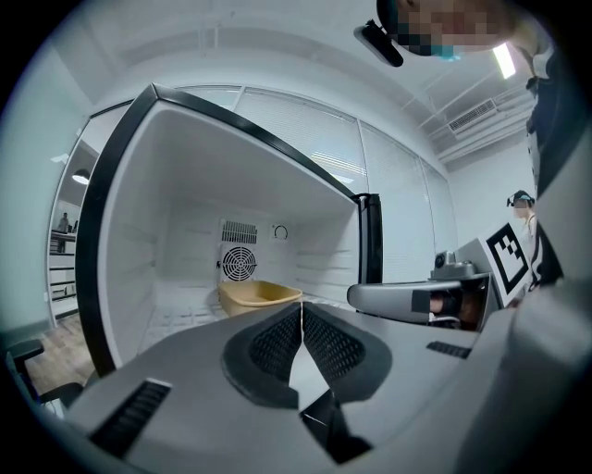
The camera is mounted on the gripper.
The container seen at (259, 296) and the point at (339, 187): which is further from the camera?
The farther one is the container seen at (259, 296).
Under 100 mm from the camera, the point at (233, 180)? Write 1 for yes and 0 for no.
0
How far is it from the container seen at (259, 296) over to the point at (339, 187)? No need to be exact.
About 305 mm apart.
Is the point at (295, 159) nearer the camera than the point at (250, 227), or is it the reverse?
The point at (295, 159) is closest.
